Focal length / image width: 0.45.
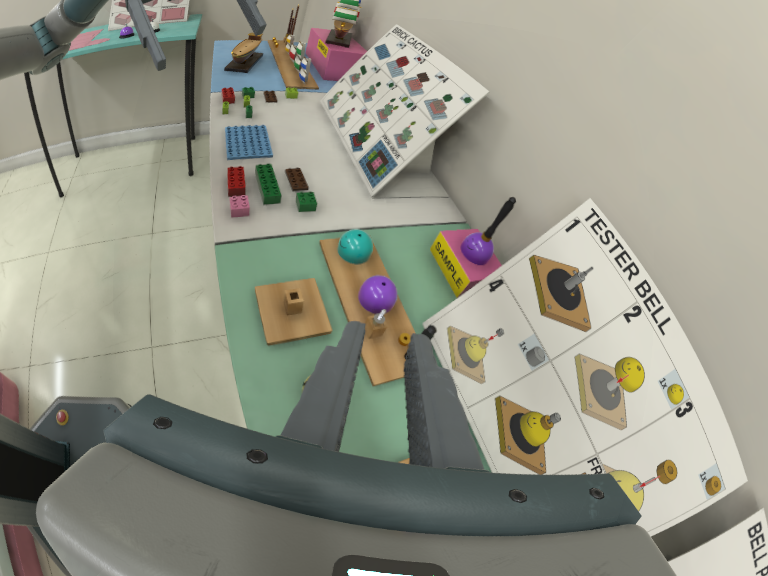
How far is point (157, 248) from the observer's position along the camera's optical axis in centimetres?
134.1

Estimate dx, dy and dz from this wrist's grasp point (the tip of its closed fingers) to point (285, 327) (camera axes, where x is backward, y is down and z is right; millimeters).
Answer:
(-231, 17, -130)

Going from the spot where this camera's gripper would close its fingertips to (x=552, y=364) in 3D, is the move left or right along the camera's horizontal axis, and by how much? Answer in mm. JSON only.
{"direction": "right", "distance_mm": 208}

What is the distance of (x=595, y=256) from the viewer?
370 millimetres

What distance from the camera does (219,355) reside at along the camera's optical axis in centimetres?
118.0

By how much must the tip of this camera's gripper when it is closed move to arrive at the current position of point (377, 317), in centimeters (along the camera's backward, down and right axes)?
(-24.4, 0.4, -0.9)

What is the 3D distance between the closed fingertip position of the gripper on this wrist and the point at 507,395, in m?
0.283

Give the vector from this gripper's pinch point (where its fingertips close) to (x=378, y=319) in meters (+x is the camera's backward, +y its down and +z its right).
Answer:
(-0.243, 0.006, -0.008)

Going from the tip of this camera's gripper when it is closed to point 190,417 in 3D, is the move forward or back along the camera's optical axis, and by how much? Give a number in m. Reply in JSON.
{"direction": "back", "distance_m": 0.137}

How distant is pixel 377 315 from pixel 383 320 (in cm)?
1.0

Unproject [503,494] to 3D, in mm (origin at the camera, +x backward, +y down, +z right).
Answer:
(-65, 47, 27)

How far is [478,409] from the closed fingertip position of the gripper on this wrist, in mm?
292

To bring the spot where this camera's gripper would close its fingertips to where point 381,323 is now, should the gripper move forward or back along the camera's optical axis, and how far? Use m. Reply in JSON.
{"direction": "forward", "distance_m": 0.241}

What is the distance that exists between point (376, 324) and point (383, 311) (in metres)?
0.026

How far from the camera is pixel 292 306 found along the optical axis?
0.433 m

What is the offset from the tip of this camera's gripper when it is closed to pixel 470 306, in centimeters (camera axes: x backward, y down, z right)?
(-26.4, -0.9, 12.0)

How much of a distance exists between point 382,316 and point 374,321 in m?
0.014

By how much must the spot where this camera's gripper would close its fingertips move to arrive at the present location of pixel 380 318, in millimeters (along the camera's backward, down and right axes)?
(-240, 4, -5)

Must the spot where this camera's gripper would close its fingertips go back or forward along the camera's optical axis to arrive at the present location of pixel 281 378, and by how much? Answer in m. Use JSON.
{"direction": "forward", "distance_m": 0.200}

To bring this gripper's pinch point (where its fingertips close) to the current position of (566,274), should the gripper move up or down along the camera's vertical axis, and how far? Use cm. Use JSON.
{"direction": "up", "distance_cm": 5.2}
